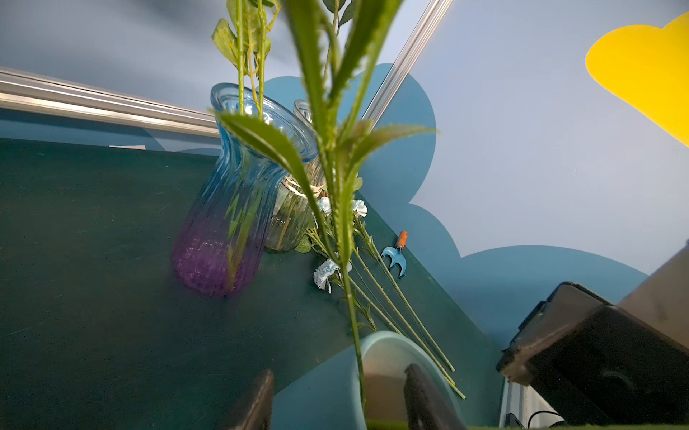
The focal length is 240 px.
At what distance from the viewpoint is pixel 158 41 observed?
0.33 metres

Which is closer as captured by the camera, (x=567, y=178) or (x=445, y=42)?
(x=567, y=178)

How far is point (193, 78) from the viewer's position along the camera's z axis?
388 mm

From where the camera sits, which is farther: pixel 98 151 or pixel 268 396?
pixel 98 151

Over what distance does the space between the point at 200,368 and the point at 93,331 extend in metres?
0.10

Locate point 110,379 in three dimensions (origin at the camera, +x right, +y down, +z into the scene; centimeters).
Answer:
(-20.4, 12.4, 21.3)

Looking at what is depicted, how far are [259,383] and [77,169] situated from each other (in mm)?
418

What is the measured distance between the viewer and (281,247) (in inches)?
15.95

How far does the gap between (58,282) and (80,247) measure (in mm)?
42

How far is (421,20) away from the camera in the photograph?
1.901 feet

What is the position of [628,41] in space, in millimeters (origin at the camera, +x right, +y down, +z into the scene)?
(511, -316, 429)

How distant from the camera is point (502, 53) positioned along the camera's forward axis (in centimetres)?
52.9

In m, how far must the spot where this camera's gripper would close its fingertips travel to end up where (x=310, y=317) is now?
0.28

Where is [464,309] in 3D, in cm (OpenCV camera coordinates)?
(35.3, 20.8, 68.2)

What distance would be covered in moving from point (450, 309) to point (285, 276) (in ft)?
1.43

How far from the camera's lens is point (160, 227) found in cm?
32.7

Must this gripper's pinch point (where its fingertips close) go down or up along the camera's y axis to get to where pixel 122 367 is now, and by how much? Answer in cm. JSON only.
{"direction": "down", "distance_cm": 6.8}

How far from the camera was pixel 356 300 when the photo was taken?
0.44m

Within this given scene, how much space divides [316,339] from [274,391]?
0.09m

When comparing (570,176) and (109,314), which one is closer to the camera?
(109,314)

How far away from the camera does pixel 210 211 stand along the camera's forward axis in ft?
0.80

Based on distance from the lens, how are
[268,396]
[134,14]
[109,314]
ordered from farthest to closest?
[134,14], [109,314], [268,396]

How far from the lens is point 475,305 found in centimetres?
66.6

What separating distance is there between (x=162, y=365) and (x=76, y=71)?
14.20 inches

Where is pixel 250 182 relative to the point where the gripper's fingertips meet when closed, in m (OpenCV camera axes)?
(-0.084, -0.092, 0.130)

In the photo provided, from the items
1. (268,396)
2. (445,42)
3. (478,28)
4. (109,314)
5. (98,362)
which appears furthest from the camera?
(445,42)

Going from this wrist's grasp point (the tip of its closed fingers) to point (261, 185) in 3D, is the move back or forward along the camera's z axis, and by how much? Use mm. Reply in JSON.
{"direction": "forward", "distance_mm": 137}
